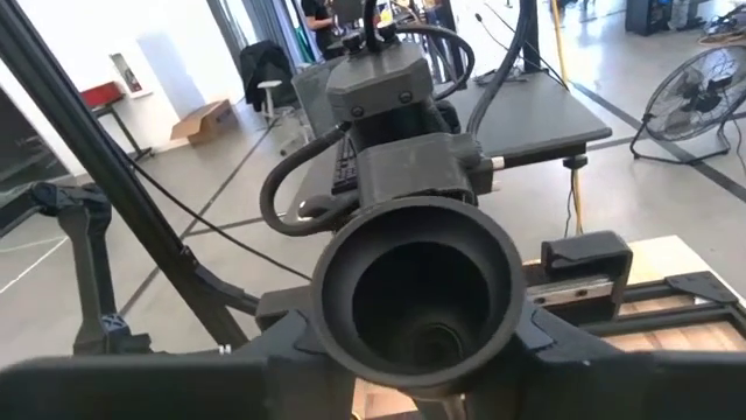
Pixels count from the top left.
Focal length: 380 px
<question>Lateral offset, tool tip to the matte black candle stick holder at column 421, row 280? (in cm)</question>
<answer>Right by 0.2 cm.</answer>
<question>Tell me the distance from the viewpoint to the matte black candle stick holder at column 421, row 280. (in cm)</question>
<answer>8.9 cm.</answer>
